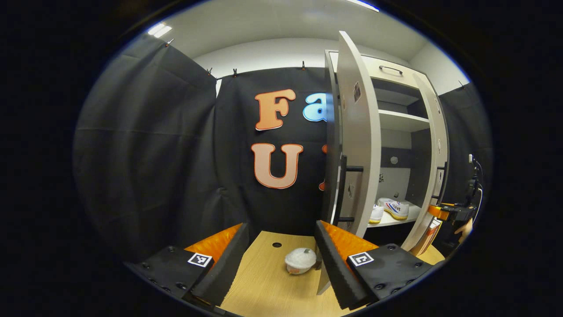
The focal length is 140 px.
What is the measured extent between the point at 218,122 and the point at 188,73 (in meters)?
0.514

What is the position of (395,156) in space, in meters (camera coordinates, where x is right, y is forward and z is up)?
(0.668, 0.620, 0.024)

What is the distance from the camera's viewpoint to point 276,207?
92.8 centimetres

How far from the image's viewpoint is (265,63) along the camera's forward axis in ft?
3.250

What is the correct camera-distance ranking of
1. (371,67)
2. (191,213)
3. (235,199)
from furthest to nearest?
(235,199)
(191,213)
(371,67)

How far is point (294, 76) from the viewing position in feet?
3.019

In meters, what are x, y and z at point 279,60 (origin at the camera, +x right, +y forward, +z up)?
(-0.013, 0.973, 1.015)

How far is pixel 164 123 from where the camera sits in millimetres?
557

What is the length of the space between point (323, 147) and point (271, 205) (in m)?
0.568

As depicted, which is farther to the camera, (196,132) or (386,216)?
(196,132)

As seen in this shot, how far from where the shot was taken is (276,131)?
927mm

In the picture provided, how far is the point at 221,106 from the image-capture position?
0.966m

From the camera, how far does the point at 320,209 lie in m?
0.881

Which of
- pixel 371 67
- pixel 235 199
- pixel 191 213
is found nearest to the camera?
pixel 371 67

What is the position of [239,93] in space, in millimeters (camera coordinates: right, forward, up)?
(-328, 979, 601)

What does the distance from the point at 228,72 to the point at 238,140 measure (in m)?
0.808

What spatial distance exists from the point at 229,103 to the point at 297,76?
1.907 feet

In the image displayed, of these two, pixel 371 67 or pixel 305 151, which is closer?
pixel 371 67

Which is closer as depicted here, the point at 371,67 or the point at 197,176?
the point at 371,67

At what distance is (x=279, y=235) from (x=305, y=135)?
81.9cm

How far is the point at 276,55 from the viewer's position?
0.978 m

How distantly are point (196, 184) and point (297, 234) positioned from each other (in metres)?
0.825

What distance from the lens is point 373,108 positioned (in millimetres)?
165
